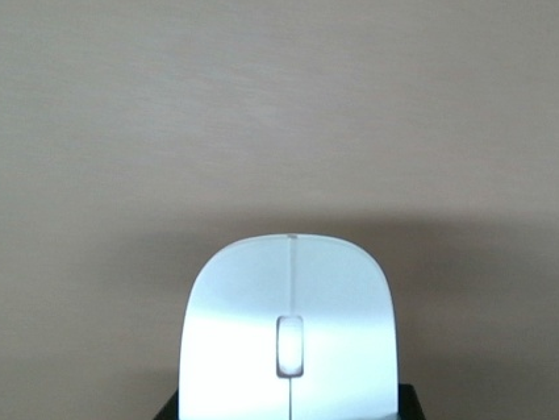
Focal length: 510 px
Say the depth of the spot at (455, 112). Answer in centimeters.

18.8

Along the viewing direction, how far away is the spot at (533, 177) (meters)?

0.188

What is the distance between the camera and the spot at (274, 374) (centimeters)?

13.3

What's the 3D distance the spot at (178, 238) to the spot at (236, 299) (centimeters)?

6.8

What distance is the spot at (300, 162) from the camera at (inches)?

7.6

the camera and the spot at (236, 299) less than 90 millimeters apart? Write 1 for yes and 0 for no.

0

